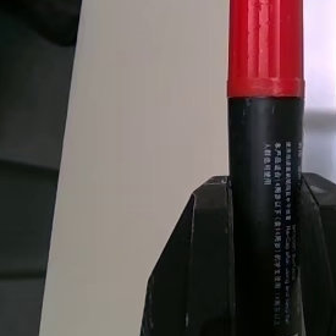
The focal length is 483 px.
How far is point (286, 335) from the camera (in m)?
0.111
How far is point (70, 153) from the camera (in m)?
0.194
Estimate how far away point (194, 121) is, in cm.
19.1
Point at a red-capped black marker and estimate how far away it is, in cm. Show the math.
Location: (267, 32)
Opposite edges: (230, 172), (299, 172)
Size in the image = 299 - 230 = 69 px
Physical size ~ 1.6 cm
Distance from the camera = focal length * physical size / size in the image = 483 * 1.6 / 69 = 11.2 cm
